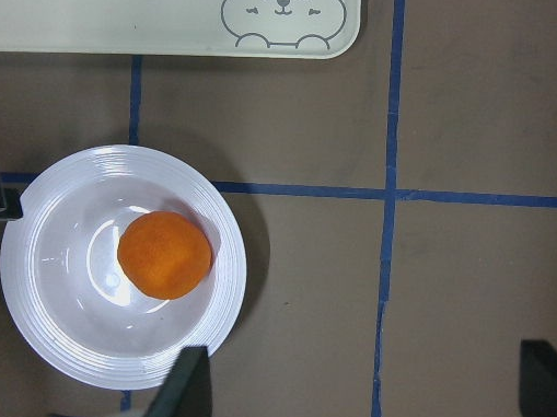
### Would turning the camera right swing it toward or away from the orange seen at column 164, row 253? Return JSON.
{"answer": "away from"}

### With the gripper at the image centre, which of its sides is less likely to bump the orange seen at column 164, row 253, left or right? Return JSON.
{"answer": "right"}

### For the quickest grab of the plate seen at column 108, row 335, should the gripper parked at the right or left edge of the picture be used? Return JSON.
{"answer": "left"}

